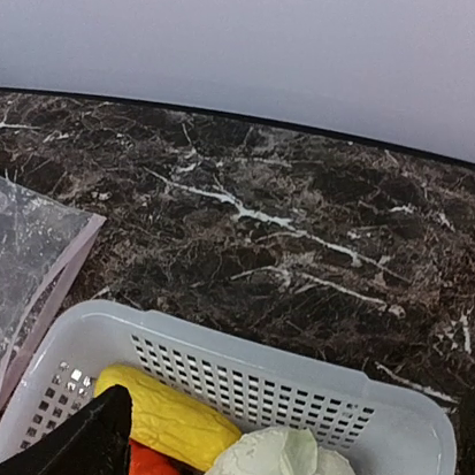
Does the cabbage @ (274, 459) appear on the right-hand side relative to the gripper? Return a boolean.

false

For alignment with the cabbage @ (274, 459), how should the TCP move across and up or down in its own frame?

0.012 metres to the left and 0.127 metres down

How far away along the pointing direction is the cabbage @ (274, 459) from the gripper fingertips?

0.057 metres

